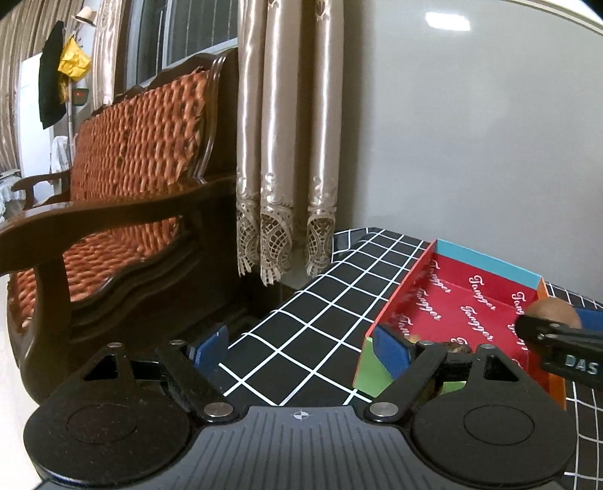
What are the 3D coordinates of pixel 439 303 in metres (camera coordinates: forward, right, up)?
(0.313, 0.170, -0.053)

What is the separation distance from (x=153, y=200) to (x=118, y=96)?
0.995m

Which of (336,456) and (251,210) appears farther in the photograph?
(251,210)

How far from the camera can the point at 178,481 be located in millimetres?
36

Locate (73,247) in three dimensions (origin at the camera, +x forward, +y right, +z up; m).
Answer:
(0.723, -0.769, 0.040)

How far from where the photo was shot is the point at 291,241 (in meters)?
0.570

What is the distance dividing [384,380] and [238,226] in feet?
1.486

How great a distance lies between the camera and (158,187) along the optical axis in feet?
2.150

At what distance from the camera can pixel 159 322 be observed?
559mm

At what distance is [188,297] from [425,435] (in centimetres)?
64.0

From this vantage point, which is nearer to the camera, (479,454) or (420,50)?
(479,454)

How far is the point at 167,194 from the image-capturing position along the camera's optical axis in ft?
1.577

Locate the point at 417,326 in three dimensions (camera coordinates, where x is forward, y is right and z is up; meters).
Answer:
(0.277, 0.124, -0.072)

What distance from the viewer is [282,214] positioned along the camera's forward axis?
1.733 feet

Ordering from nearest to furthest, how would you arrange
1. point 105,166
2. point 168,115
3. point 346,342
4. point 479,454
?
point 479,454 < point 346,342 < point 168,115 < point 105,166

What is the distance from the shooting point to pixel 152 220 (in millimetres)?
466

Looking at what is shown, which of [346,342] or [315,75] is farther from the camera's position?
[315,75]

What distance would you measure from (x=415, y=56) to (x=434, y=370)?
56.8 cm

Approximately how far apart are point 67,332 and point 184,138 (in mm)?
502

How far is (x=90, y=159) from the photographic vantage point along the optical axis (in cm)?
107.7

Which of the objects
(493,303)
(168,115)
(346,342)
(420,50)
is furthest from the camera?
(168,115)

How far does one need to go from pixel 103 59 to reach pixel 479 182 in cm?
194.7

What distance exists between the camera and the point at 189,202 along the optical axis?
522 mm
